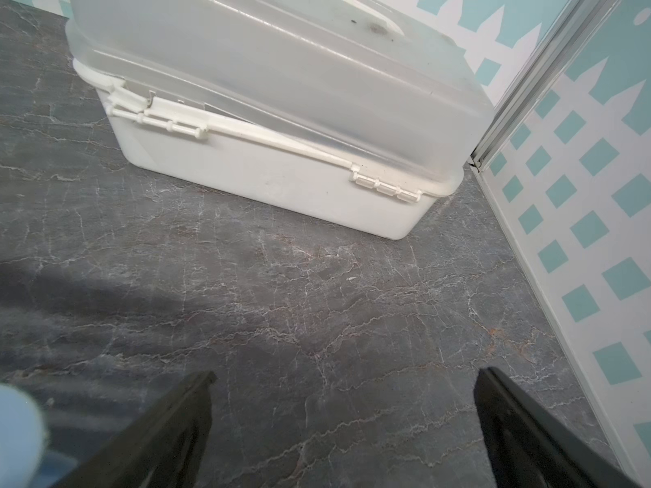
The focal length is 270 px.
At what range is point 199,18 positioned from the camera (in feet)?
0.492

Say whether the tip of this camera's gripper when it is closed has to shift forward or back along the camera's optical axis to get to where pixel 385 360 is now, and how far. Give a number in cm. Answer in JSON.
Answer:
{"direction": "forward", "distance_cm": 9.1}

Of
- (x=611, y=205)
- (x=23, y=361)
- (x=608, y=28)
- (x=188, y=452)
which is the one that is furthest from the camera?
(x=608, y=28)

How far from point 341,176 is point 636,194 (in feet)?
0.977

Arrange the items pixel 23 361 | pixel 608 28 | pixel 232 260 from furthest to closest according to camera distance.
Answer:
pixel 608 28 → pixel 232 260 → pixel 23 361

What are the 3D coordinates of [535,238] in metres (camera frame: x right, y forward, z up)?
(0.282, 0.350, 0.008)

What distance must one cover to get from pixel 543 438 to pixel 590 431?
22.4 cm

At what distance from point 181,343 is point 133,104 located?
139 millimetres

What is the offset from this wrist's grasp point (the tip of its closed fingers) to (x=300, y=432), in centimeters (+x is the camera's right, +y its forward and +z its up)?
(-1.9, 5.5, -4.7)

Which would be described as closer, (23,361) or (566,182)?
(23,361)

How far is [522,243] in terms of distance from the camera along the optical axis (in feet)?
1.206

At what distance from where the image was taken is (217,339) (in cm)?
16.8

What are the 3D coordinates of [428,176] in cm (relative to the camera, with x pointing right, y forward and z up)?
(7.6, 19.5, 4.7)

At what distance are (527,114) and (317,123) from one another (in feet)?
1.263

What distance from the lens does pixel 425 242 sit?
0.885ft

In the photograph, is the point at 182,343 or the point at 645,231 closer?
the point at 182,343

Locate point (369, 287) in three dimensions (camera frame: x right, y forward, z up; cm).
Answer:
(3.6, 21.8, -3.2)

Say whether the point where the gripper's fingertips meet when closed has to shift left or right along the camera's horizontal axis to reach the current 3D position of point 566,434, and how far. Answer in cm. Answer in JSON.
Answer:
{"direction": "right", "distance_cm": 5.1}

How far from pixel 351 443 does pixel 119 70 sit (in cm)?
24.7

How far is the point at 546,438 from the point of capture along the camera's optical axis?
0.205ft

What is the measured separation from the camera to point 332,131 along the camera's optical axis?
183 millimetres

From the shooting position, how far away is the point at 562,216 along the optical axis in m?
0.318

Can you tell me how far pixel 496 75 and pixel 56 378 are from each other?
0.552 m

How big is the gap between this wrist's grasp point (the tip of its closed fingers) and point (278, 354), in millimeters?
85

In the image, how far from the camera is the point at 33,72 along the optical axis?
0.871 feet

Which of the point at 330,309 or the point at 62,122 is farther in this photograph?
the point at 62,122

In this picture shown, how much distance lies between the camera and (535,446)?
0.066m
